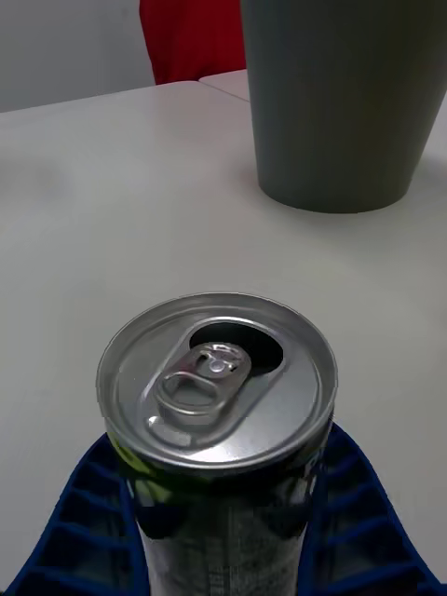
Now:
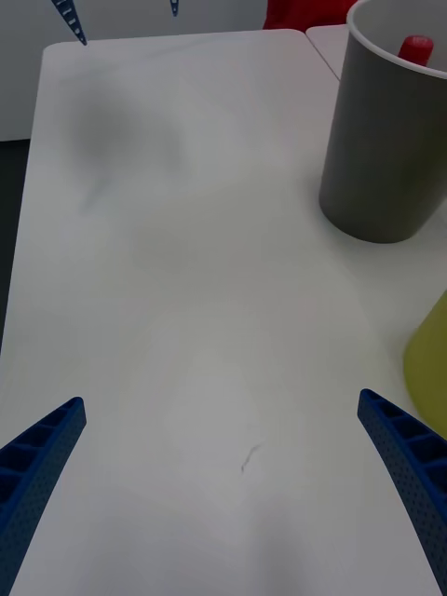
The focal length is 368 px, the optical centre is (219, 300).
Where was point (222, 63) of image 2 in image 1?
[112, 111]
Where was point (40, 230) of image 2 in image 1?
out of view
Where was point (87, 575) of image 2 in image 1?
out of view
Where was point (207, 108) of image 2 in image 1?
[96, 142]
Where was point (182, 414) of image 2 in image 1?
out of view
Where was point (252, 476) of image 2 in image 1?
out of view
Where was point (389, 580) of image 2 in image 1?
out of view
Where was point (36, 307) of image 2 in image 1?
out of view
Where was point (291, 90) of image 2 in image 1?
[195, 114]
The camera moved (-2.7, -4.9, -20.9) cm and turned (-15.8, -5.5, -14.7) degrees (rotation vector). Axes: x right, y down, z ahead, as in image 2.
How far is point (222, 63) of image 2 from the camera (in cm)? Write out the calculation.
Same point in image 1: (112, 111)
Lens distortion: small
Without the rotation = (112, 111) rotated by (15.8, 5.5, 14.7) degrees = (206, -59)
Parallax in y = -59 - 63 = -122 px
Pixels from centre = -59 - 300 = -359 px
Depth = (focal length × move down - pixels from centre × move ahead) / parallax = (368 × (-4.9) - (-359) × (-20.9)) / (-122) = (-1803.2 - 7503.1) / (-122) = -9306.3 / (-122) = 76.3 cm
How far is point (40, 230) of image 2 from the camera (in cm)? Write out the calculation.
Same point in image 1: out of view, so can't triangulate
Estimated depth ≈ 48.5 cm
